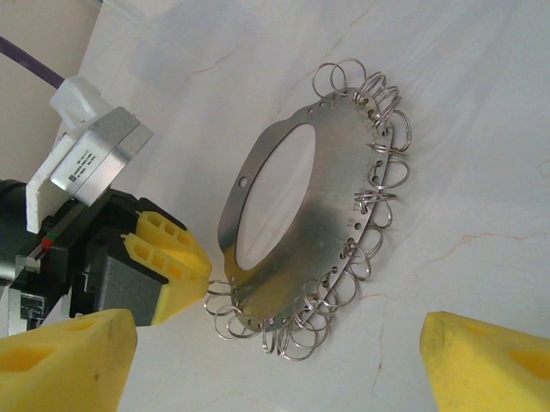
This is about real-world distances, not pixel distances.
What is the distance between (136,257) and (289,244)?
94 mm

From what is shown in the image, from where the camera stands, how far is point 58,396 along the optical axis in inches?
2.52

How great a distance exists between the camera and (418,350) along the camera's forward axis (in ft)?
0.521

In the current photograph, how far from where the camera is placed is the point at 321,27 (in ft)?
0.850

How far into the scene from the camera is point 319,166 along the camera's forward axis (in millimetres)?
225

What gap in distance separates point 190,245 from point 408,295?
0.145 metres

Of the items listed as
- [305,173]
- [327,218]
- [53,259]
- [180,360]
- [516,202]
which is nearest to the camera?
[516,202]

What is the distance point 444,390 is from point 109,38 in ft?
2.282

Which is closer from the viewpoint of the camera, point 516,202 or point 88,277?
point 516,202

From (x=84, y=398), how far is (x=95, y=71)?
646mm

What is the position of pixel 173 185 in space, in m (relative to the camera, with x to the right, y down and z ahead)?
(-0.098, -0.020, 0.332)

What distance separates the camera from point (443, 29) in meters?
0.194

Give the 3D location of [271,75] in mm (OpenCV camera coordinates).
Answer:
(-1, -109, 281)

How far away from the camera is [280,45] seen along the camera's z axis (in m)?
0.285

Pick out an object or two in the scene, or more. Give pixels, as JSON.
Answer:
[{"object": "hoop", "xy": [369, 241]}]

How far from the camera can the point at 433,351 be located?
88 mm

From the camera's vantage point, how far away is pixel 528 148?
0.499ft

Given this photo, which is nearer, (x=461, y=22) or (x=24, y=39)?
(x=461, y=22)
